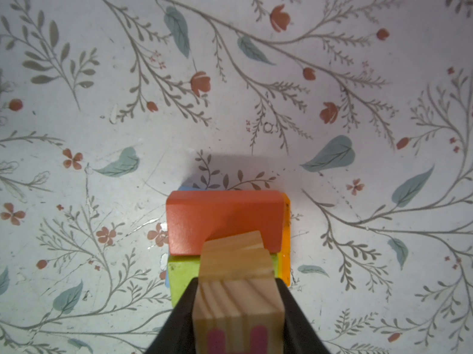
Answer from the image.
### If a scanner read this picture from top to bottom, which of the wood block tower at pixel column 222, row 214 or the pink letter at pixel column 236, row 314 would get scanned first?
the wood block tower

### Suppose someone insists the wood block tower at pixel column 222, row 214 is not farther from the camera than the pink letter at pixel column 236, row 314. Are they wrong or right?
wrong

